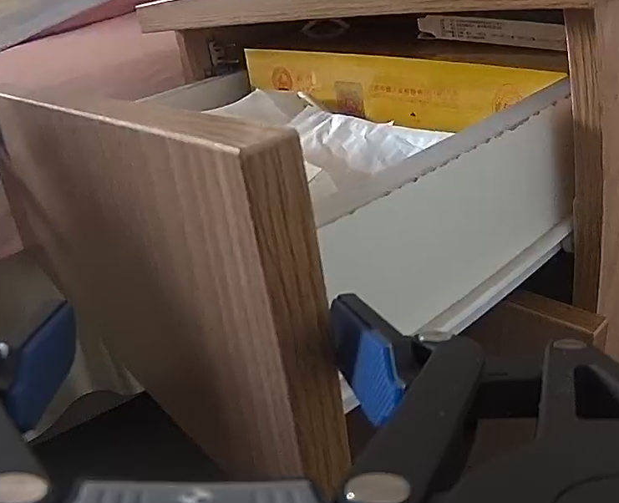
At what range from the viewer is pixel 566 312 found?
11.22 inches

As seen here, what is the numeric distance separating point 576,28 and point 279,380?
0.194 metres

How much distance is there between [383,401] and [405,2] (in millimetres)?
217

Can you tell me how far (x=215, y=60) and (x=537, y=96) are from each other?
0.328 m

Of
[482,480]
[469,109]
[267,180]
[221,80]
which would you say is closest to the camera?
[482,480]

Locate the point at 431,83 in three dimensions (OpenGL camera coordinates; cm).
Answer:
(7.7, 10.1, -36.8)

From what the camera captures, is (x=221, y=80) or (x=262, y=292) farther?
(x=221, y=80)

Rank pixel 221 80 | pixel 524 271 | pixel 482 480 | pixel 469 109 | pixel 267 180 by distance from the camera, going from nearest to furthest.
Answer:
pixel 482 480
pixel 267 180
pixel 524 271
pixel 469 109
pixel 221 80

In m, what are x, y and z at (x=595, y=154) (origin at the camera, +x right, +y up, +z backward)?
(0.128, 0.038, -0.252)

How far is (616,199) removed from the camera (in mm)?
267

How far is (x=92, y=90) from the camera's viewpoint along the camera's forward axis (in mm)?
571

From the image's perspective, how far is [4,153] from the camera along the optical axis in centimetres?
37.0

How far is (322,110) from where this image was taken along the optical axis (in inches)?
16.52

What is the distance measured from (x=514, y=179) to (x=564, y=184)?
45 mm

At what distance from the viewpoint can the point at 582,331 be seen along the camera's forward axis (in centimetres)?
27.5

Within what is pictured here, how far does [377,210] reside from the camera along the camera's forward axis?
21.0 centimetres

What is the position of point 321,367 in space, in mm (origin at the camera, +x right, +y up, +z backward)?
(3, -26, -138)

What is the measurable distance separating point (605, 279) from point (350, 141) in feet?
0.556

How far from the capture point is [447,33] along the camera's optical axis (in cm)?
38.0

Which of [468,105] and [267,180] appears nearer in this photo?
[267,180]

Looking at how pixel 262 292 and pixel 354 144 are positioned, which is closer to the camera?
pixel 262 292

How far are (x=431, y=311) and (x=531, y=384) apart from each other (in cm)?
15.7

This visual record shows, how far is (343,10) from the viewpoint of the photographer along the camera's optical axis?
0.303 m
